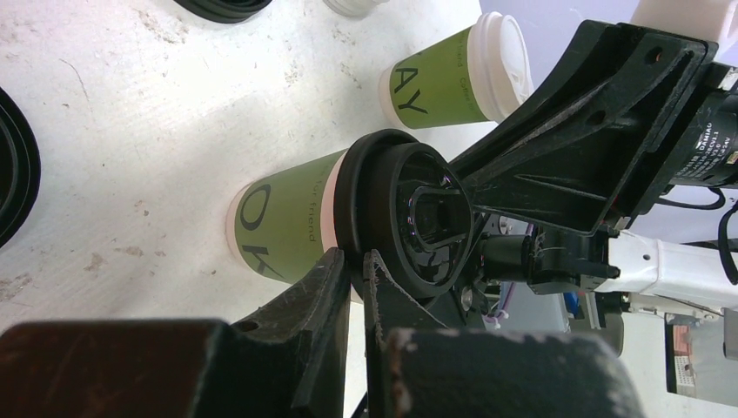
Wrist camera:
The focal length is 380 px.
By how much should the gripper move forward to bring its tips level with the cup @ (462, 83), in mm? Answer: 187 mm.
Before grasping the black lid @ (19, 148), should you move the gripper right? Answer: No.
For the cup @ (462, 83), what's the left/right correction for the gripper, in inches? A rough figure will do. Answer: Right by 3 in.
